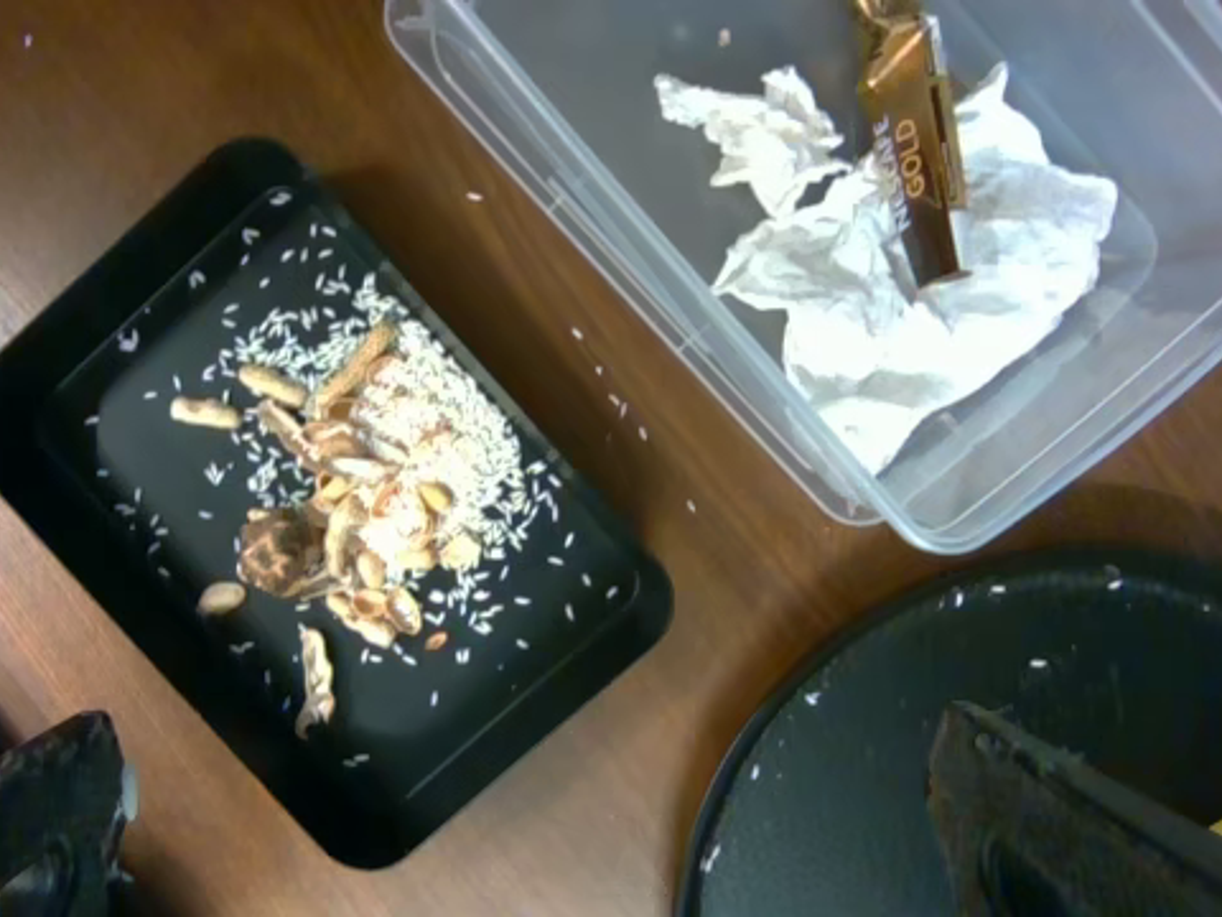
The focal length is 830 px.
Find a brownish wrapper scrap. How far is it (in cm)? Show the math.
Pixel: (907, 103)
Edge pixels: (875, 146), (957, 128)
Span in the image = √((957 − 875)² + (146 − 128)²) = 84 px
Real span ≈ 3.2 cm
Distance from the camera = focal length × real span / span in the image = 830 × 3.2 / 84 = 31.6 cm
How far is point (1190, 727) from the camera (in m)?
0.377
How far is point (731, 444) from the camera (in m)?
0.378
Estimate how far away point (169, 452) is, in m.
0.370
